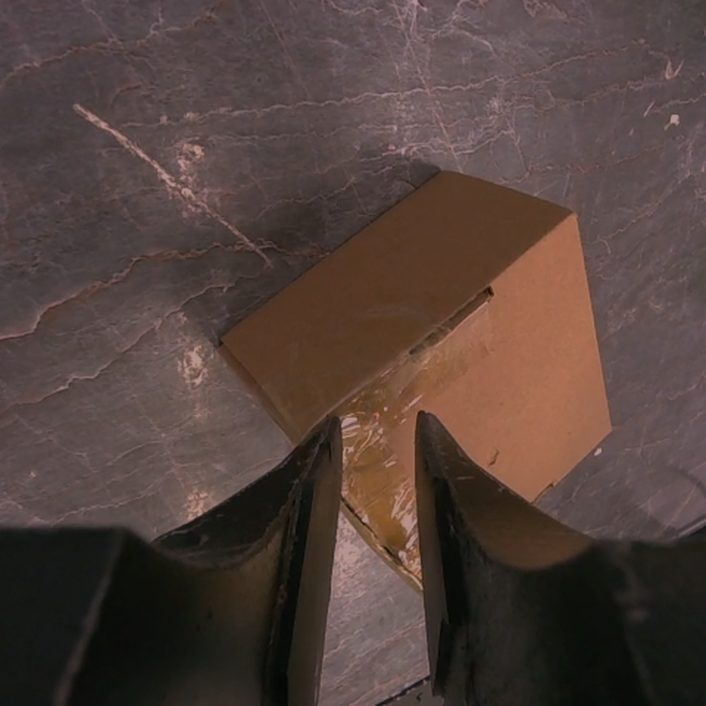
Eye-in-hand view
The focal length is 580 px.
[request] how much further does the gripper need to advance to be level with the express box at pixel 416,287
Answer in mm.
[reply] 40
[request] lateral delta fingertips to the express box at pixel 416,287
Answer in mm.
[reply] right: 13
